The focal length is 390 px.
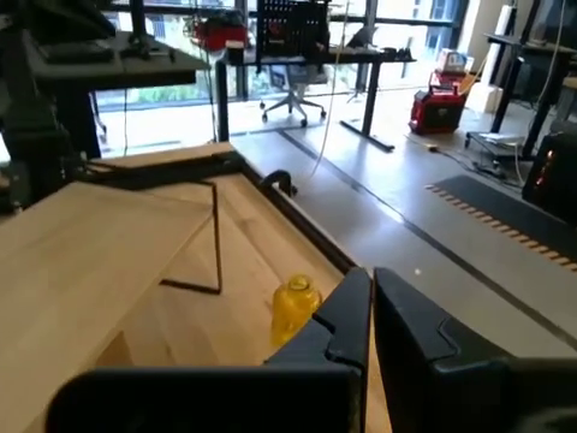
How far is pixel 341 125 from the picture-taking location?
12.497ft

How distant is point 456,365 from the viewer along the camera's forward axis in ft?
0.178

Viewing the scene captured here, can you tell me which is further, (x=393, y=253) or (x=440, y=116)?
(x=440, y=116)

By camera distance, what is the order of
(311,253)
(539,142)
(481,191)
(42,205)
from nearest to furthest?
(42,205) → (311,253) → (481,191) → (539,142)

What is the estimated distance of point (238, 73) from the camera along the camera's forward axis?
3.843 meters

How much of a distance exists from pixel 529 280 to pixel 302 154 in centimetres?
189.2

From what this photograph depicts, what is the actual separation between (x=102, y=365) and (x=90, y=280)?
0.148 meters

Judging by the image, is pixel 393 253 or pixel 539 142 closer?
pixel 393 253

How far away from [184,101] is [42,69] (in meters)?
2.844

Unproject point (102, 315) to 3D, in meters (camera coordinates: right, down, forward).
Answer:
(-0.157, 0.085, 0.352)

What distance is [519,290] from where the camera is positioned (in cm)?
186.5

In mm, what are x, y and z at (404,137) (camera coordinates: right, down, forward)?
(1116, -756, 3638)

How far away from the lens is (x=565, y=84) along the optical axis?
2.510m

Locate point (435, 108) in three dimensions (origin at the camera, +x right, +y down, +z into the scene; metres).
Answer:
(1.435, -1.049, 3.654)

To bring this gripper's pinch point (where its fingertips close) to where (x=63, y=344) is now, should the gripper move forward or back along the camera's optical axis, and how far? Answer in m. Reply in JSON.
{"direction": "forward", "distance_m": 0.218}

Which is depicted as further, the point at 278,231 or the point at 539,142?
the point at 539,142

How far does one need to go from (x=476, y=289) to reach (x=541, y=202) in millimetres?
1247

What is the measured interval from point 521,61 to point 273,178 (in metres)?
3.179

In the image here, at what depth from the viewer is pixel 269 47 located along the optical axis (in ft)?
7.749

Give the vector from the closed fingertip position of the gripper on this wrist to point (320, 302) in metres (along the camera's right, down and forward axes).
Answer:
(0.017, 0.086, 0.368)

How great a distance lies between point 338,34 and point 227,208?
2759mm

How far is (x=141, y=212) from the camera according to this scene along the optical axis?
49.6 centimetres

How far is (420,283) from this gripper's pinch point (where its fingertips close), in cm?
193.2

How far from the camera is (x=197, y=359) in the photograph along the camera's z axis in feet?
1.610

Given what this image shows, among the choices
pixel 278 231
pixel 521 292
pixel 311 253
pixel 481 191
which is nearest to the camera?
pixel 311 253

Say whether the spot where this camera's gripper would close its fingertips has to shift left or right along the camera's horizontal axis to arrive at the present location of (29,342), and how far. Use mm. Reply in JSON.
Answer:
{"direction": "left", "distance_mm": 223}

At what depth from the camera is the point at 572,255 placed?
2.129 meters
